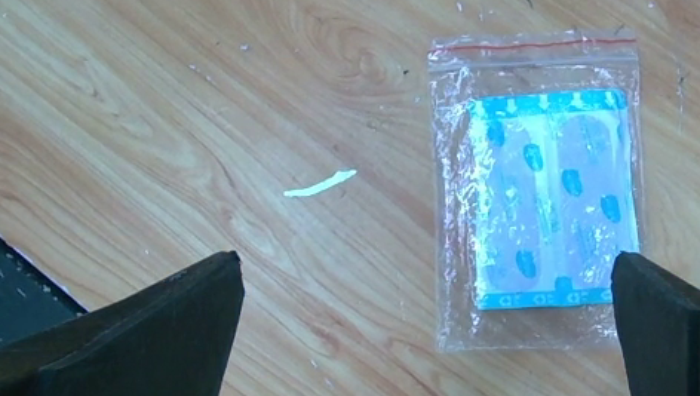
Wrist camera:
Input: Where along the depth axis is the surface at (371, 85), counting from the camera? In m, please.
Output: Looks like 0.284 m.
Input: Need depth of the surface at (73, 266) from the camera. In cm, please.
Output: I'd say 31.5 cm.
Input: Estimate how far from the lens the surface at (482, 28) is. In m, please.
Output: Maybe 0.273 m.
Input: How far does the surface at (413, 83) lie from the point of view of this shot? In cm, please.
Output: I'd say 27.9 cm.
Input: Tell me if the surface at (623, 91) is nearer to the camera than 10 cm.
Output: no
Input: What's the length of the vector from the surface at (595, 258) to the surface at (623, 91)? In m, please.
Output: approx 0.072 m
